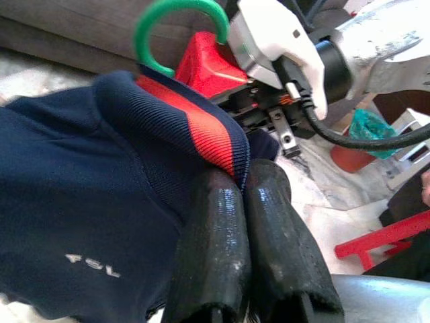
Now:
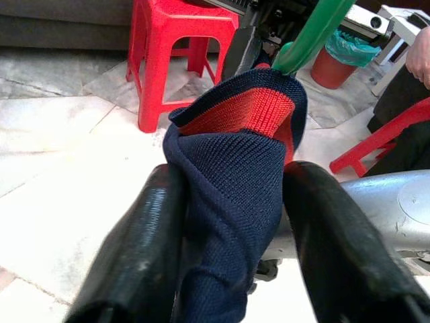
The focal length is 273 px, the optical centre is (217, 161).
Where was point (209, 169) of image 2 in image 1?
moved
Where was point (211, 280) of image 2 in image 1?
moved
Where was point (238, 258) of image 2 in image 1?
moved
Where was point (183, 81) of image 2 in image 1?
hidden
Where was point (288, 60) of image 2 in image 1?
moved
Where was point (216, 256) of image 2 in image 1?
moved
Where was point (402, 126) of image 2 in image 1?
[416, 227]
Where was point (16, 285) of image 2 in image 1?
out of view
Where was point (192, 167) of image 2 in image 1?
moved
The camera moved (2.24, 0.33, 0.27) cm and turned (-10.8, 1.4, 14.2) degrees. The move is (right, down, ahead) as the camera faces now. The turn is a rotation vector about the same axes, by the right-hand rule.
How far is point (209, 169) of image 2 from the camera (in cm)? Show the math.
Same point in image 1: it moved, so can't triangulate
Depth ~ 8.3 cm
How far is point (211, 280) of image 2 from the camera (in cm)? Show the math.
Same point in image 1: it moved, so can't triangulate
Depth ~ 7.3 cm
